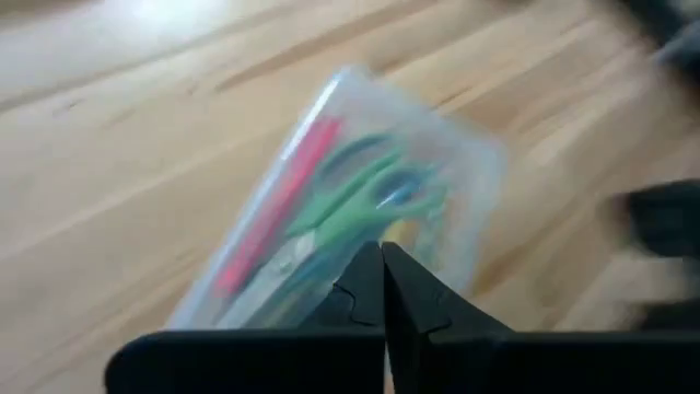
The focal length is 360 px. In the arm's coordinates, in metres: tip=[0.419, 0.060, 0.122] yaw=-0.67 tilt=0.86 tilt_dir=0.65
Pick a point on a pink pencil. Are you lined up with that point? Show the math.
Pink pencil: at (278, 203)
Going straight down, the gripper lands at: (317, 319)
Error right in the image ≈ -0.029 m
Error up in the image ≈ 0.071 m
Image right, in the arm's axes = (cos(yaw), sin(yaw)) = (cos(-0.67), sin(-0.67)) = (0.784, -0.621)
Image up, in the arm's axes = (-sin(yaw), cos(yaw)) = (0.621, 0.784)
Move = error right · image right + error up · image up = -0.029 · (0.784, -0.621) + 0.071 · (0.621, 0.784) = (0.021, 0.074) m
New position = tip + move = (0.419, 0.060) + (0.021, 0.074) = (0.440, 0.134) m
Length of the move = √(0.021² + 0.074²) = 0.077 m
Lined up (within 0.02 m)? 0.077 ≥ 0.02, so no
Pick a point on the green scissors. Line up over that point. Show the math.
Green scissors: at (372, 203)
Going straight down, the gripper lands at: (317, 319)
Error right in the image ≈ 0.034 m
Error up in the image ≈ 0.078 m
Image right, in the arm's axes = (cos(yaw), sin(yaw)) = (cos(-0.67), sin(-0.67)) = (0.784, -0.621)
Image up, in the arm's axes = (-sin(yaw), cos(yaw)) = (0.621, 0.784)
Move = error right · image right + error up · image up = 0.034 · (0.784, -0.621) + 0.078 · (0.621, 0.784) = (0.075, 0.040) m
New position = tip + move = (0.419, 0.060) + (0.075, 0.040) = (0.494, 0.100) m
Length of the move = √(0.075² + 0.040²) = 0.085 m
Lined up already (within 0.02 m)? 0.085 ≥ 0.02, so no
